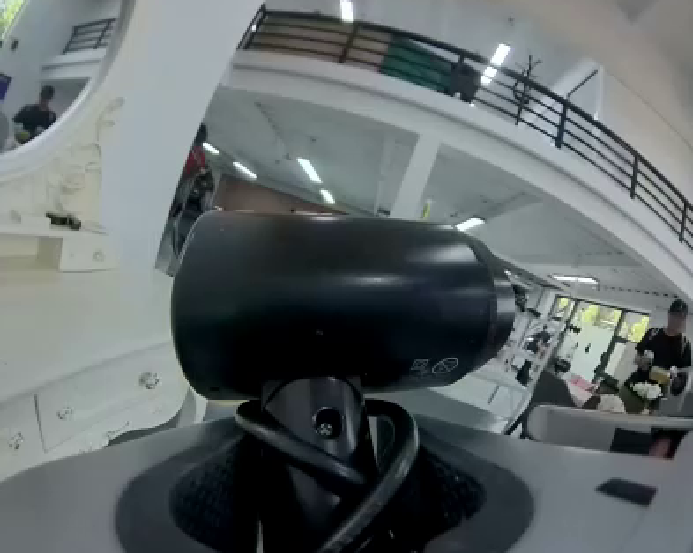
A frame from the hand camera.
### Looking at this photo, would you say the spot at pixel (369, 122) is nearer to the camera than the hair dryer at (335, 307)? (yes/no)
No.

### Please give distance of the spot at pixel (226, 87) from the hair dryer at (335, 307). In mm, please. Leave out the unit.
3585

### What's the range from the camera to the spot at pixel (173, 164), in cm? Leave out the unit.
77.3

